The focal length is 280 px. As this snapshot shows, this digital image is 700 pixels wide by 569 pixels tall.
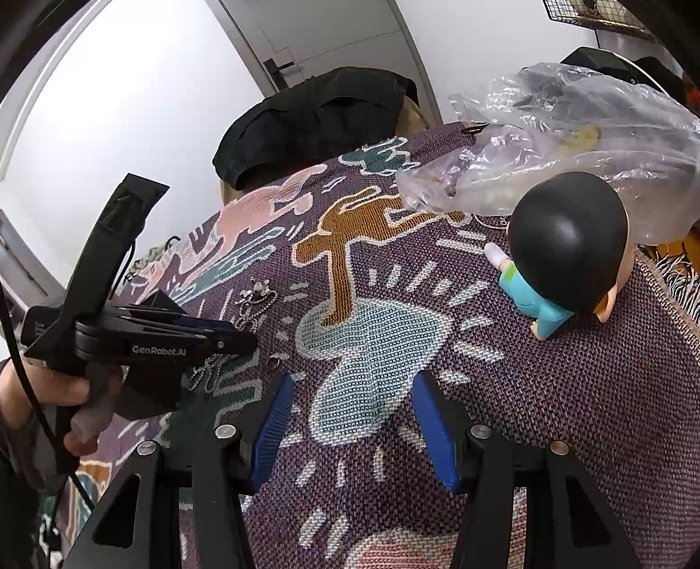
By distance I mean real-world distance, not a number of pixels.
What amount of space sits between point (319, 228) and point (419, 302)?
165mm

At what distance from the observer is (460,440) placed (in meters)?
0.070

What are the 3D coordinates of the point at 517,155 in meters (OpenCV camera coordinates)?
(0.107, -0.085, 0.143)

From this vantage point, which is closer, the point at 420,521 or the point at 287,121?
the point at 420,521

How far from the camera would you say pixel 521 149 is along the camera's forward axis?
5.61 inches

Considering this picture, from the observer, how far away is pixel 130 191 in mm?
116

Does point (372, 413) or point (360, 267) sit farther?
point (360, 267)

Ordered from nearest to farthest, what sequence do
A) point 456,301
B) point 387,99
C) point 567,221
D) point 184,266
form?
point 567,221, point 456,301, point 184,266, point 387,99

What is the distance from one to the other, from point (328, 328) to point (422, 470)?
11.9cm

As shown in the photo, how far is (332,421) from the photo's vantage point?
15.0 centimetres

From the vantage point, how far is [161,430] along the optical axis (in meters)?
0.196

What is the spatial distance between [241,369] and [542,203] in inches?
9.00

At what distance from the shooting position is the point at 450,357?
149 millimetres

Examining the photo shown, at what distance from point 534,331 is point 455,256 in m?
0.086

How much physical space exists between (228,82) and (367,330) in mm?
1672

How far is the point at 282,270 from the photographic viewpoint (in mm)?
282

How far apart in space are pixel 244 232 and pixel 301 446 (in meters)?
0.339

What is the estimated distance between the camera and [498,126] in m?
0.203

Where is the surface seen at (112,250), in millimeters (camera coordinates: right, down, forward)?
(-131, -22, 114)

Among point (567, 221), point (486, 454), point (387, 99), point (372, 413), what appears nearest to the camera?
point (486, 454)

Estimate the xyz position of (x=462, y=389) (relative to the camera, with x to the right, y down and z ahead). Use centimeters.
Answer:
(6.0, 5.5, 13.3)

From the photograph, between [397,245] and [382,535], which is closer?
[382,535]

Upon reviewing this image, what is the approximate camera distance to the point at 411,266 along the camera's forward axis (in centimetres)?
21.3
